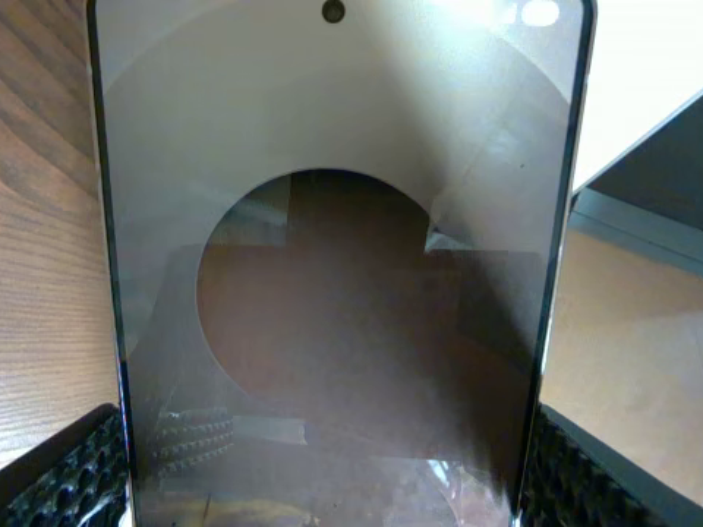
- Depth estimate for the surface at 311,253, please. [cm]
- Around 8.2 cm
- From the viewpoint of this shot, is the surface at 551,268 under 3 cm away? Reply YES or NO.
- NO
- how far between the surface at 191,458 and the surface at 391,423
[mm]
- Around 39 mm
